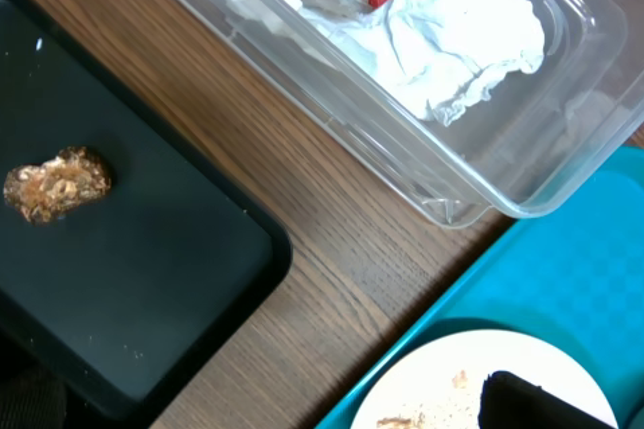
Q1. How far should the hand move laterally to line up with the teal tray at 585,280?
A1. Right 223 mm.

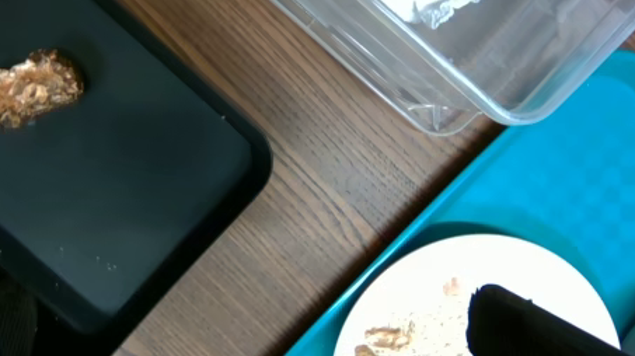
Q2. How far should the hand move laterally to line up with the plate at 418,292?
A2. Right 108 mm.

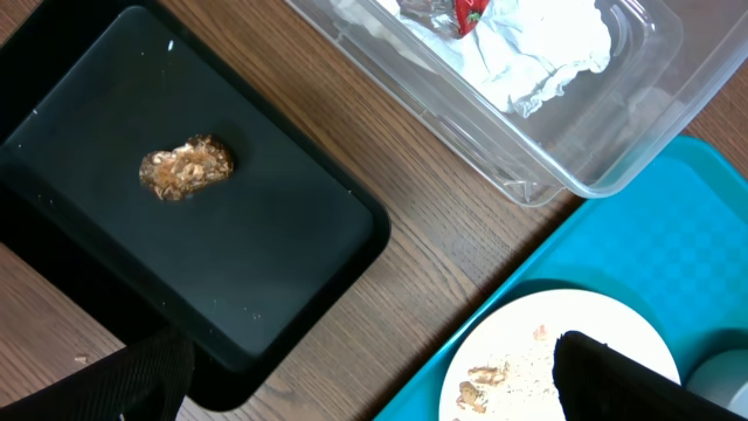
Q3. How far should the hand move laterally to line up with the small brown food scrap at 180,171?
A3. Left 136 mm.

